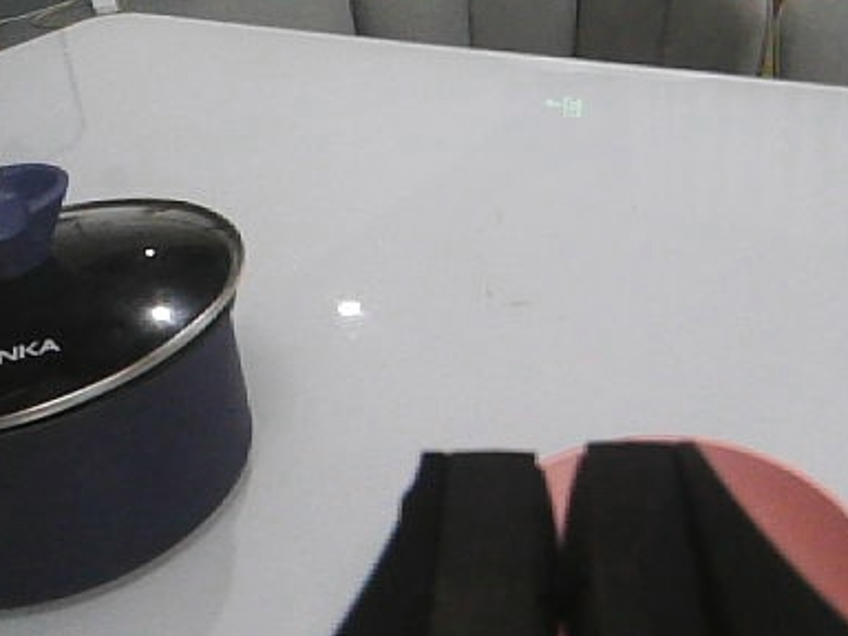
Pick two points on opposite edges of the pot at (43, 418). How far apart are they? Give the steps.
Real size ≈ 16.9 cm
Edge pixels: (43, 164), (43, 599)
Apparent size = 599 - 164 = 435 px
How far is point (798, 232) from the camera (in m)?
0.662
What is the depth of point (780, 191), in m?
0.713
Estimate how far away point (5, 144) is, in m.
0.854
